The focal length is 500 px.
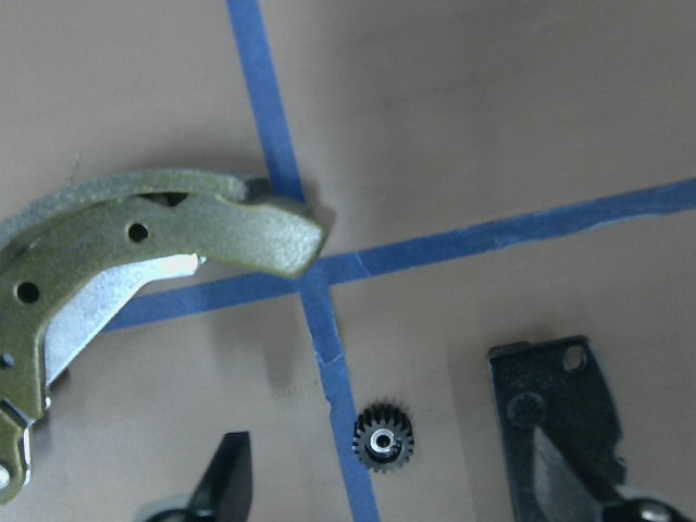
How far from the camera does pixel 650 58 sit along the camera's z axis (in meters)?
0.161

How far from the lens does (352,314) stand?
0.586 feet

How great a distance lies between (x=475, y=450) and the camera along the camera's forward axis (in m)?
0.188

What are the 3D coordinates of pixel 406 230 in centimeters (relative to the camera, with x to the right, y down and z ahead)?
(1.9, -1.1, 17.2)

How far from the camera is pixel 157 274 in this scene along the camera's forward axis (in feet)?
0.538

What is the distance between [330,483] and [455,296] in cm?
8.6

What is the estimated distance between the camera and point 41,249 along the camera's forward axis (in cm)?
15.8

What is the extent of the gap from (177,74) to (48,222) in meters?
0.061

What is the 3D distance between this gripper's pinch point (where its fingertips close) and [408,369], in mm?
30

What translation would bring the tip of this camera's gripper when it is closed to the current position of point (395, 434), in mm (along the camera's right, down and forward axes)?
(3, 3, 18)

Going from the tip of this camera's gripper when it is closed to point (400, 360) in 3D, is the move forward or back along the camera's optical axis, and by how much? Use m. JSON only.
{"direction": "forward", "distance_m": 0.021}

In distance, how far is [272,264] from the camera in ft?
0.518

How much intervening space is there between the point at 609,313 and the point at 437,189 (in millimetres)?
75

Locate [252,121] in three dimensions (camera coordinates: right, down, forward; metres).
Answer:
(-0.032, -0.047, 0.167)

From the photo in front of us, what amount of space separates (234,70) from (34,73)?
0.066 m

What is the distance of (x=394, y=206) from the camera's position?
17.1cm

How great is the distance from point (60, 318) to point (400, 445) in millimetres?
123

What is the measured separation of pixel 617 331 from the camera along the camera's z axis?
178 mm

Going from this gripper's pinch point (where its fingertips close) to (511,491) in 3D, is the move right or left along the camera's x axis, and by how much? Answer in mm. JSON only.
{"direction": "right", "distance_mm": 45}

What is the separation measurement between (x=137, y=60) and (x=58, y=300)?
0.269ft

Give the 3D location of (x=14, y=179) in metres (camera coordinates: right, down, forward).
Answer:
(-0.115, -0.028, 0.172)

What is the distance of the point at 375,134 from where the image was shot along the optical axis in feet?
0.546
